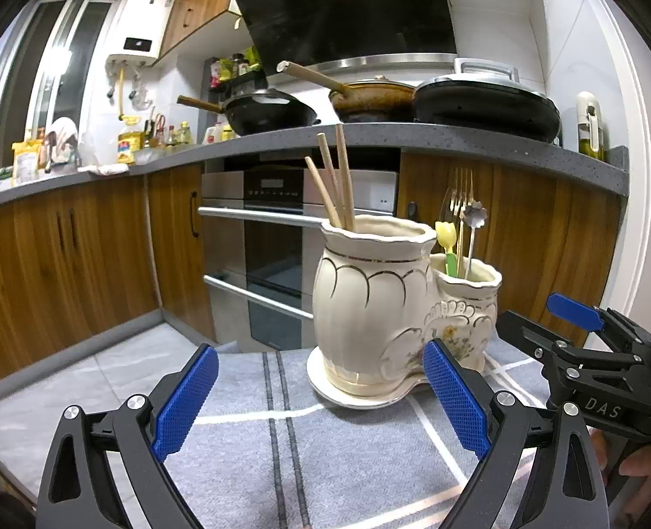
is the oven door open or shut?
shut

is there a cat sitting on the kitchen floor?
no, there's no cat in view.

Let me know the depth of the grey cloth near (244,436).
About 16.7 cm

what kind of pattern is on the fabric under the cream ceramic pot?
white and dark stripes on grey

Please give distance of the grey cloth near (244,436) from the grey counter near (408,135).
About 45.1 cm

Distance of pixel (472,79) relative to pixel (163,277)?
About 123.6 cm

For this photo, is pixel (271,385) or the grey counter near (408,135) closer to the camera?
Pixel (271,385)

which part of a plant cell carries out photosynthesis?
the chloroplast

